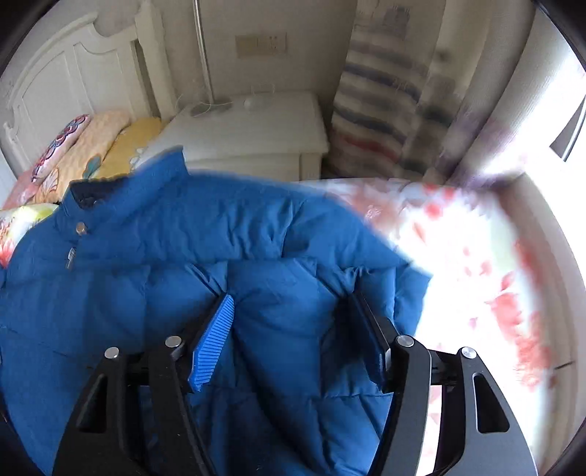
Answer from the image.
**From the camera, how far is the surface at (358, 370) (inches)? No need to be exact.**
3 in from the camera.

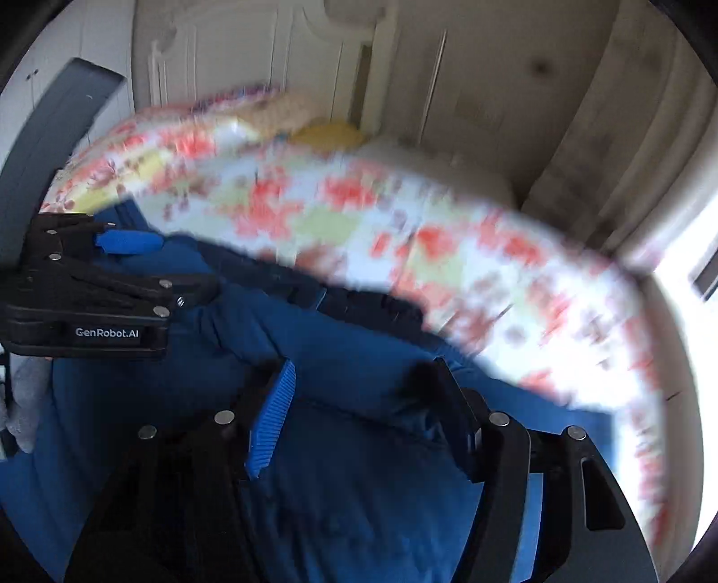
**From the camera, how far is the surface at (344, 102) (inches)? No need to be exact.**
34 in from the camera.

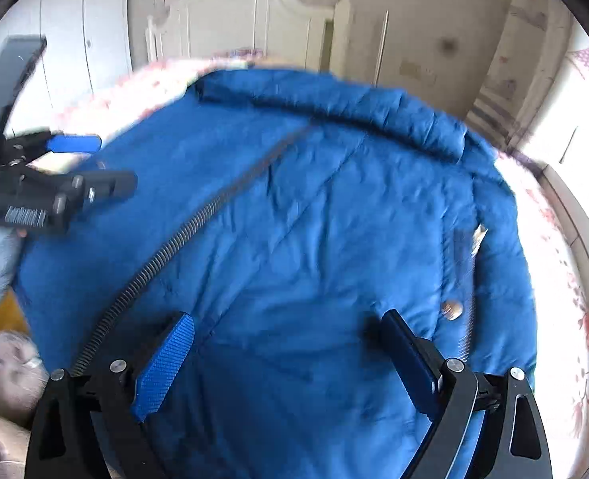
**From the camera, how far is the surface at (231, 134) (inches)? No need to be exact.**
9 in from the camera.

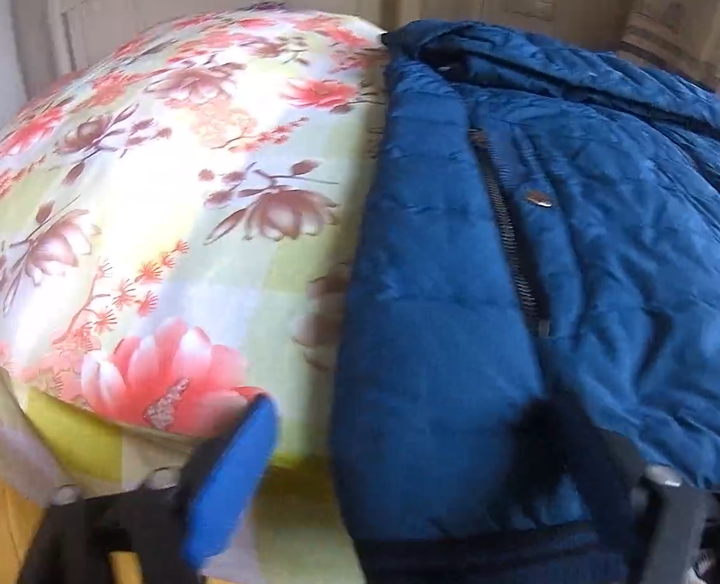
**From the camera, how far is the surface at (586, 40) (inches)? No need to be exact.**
37 in from the camera.

